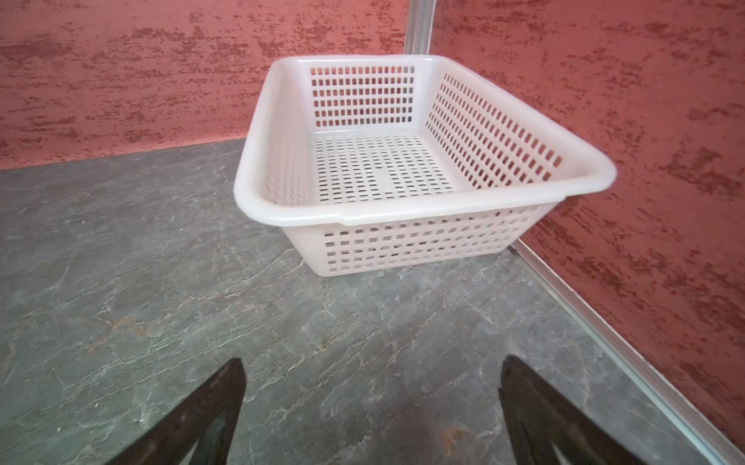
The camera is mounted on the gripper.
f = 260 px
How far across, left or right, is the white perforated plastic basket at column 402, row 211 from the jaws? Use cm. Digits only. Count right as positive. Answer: 2.1
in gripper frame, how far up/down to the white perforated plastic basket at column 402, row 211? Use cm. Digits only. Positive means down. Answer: -2.9
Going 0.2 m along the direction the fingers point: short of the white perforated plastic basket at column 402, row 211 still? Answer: No
